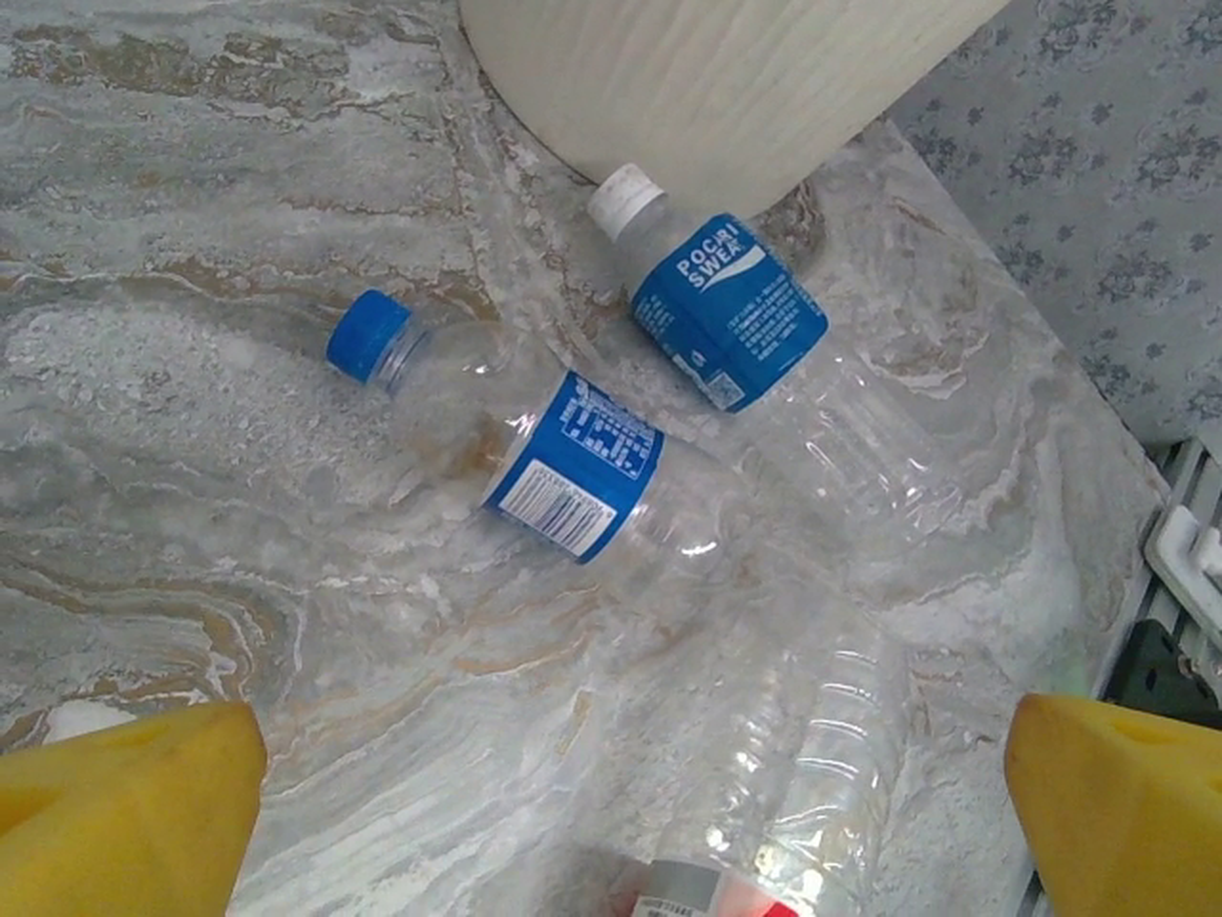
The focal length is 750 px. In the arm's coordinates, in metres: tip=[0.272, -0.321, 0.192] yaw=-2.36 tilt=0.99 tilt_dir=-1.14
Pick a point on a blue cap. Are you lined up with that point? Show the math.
Blue cap: pixel (371, 323)
Where the gripper would land if lowered vertically: (371, 792)
Error right in the picture ≈ -0.028 m
Error up in the picture ≈ 0.139 m
Picture right, in the arm's axes = (cos(yaw), sin(yaw)) = (cos(-2.36), sin(-2.36)) = (-0.710, -0.704)
Picture up, in the arm's axes = (-sin(yaw), cos(yaw)) = (0.704, -0.710)
Move = error right × picture right + error up × picture up = -0.028 × (-0.710, -0.704) + 0.139 × (0.704, -0.710) = (0.118, -0.079) m
Goal = tip + move = (0.272, -0.321) + (0.118, -0.079) = (0.390, -0.400) m
Length of the move = √(0.118² + (-0.079)²) = 0.142 m
Lined up (within 0.02 m)? 0.142 ≥ 0.02, so no
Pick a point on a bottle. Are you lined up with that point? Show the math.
Bottle: pixel (718, 304)
Where the gripper would land if lowered vertically: (371, 792)
Error right in the picture ≈ 0.103 m
Error up in the picture ≈ 0.184 m
Picture right, in the arm's axes = (cos(yaw), sin(yaw)) = (cos(-2.36), sin(-2.36)) = (-0.710, -0.704)
Picture up, in the arm's axes = (-sin(yaw), cos(yaw)) = (0.704, -0.710)
Move = error right × picture right + error up × picture up = 0.103 × (-0.710, -0.704) + 0.184 × (0.704, -0.710) = (0.056, -0.203) m
Goal = tip + move = (0.272, -0.321) + (0.056, -0.203) = (0.328, -0.524) m
Length of the move = √(0.056² + (-0.203)²) = 0.211 m
Lined up (within 0.02 m)? 0.211 ≥ 0.02, so no
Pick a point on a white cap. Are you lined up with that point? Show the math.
White cap: pixel (625, 191)
Where the gripper would land if lowered vertically: (371, 792)
Error right in the picture ≈ 0.064 m
Error up in the picture ≈ 0.238 m
Picture right, in the arm's axes = (cos(yaw), sin(yaw)) = (cos(-2.36), sin(-2.36)) = (-0.710, -0.704)
Picture up, in the arm's axes = (-sin(yaw), cos(yaw)) = (0.704, -0.710)
Move = error right × picture right + error up × picture up = 0.064 × (-0.710, -0.704) + 0.238 × (0.704, -0.710) = (0.122, -0.214) m
Goal = tip + move = (0.272, -0.321) + (0.122, -0.214) = (0.394, -0.535) m
Length of the move = √(0.122² + (-0.214)²) = 0.246 m
Lined up (within 0.02 m)? 0.246 ≥ 0.02, so no
